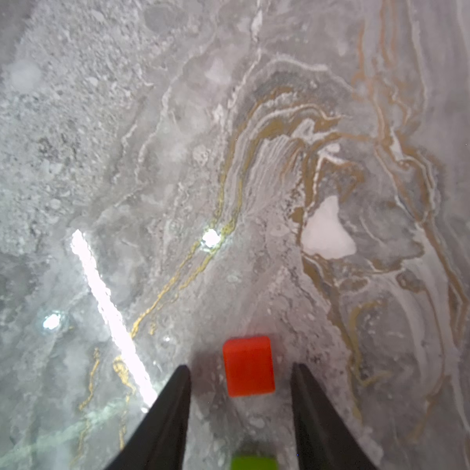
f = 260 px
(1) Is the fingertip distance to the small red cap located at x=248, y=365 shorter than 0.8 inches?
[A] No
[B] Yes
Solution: [B] Yes
